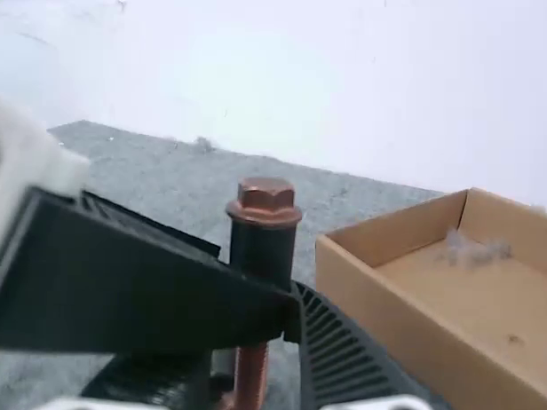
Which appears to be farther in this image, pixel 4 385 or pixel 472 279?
pixel 472 279

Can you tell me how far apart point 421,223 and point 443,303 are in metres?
0.074

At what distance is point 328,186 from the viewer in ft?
1.543

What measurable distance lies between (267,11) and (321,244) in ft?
1.103

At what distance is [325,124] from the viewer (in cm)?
50.1

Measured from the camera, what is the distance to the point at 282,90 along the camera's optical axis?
0.510 metres

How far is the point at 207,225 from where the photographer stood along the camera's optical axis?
38.4cm

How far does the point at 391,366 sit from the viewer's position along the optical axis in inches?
3.41

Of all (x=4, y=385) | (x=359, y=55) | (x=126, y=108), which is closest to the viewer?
(x=4, y=385)

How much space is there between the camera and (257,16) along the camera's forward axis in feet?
1.598

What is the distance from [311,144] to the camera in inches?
20.56

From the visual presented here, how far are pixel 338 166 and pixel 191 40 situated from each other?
264mm

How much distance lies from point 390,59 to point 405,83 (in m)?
0.030

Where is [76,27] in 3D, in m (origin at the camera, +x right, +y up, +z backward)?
(-0.317, 0.286, -0.648)

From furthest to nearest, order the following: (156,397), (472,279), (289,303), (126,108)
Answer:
(126,108) > (472,279) > (289,303) > (156,397)

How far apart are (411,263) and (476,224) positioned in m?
0.069

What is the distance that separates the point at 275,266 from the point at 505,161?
386mm

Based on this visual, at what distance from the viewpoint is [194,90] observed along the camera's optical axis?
0.581 meters

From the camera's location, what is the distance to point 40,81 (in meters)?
0.750

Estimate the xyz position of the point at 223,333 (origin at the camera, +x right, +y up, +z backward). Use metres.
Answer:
(-0.012, -0.032, -0.100)

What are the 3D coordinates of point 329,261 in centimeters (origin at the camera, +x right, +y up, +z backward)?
(3.6, -3.6, -26.1)

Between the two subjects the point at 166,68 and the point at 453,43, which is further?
the point at 166,68

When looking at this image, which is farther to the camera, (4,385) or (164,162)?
(164,162)
